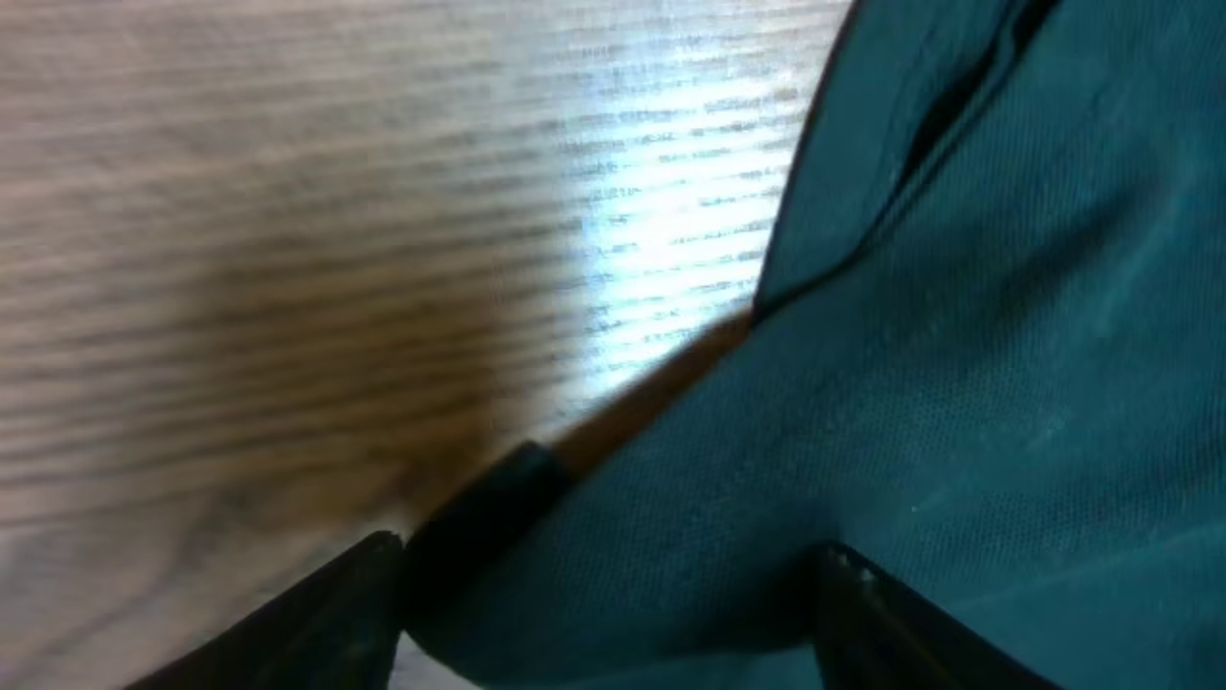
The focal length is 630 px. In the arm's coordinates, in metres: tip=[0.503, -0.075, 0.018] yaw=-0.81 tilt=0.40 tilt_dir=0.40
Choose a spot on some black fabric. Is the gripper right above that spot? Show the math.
Black fabric: at (960, 413)
Where the gripper would land: (603, 550)
Error right in the picture ≈ 0.064 m
Error up in the picture ≈ 0.021 m
Picture right, in the arm's axes = (cos(yaw), sin(yaw)) = (cos(-0.81), sin(-0.81)) = (0.689, -0.724)
Picture up, in the arm's axes = (-sin(yaw), cos(yaw)) = (0.724, 0.689)
Move = error right * picture right + error up * picture up = 0.064 * (0.689, -0.724) + 0.021 * (0.724, 0.689) = (0.059, -0.032) m
Goal = tip + move = (0.503, -0.075) + (0.059, -0.032) = (0.562, -0.107) m
Length of the move = sqrt(0.059^2 + (-0.032)^2) = 0.067 m
Lined up (within 0.02 m)? 0.067 >= 0.02, so no
